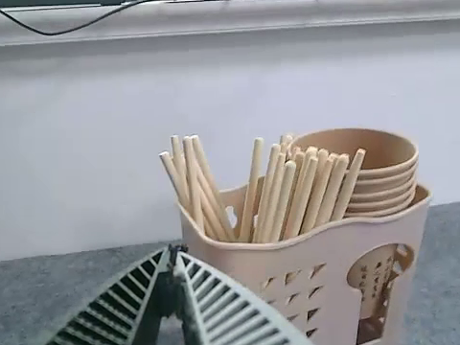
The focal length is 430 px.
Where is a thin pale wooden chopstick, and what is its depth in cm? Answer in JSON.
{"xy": [289, 166], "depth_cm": 21.8}
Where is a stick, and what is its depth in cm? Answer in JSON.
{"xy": [347, 189], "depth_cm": 22.4}
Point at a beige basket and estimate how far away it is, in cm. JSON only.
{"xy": [300, 275], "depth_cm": 23.7}
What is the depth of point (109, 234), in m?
0.516
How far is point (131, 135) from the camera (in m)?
0.472
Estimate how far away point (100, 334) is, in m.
0.095
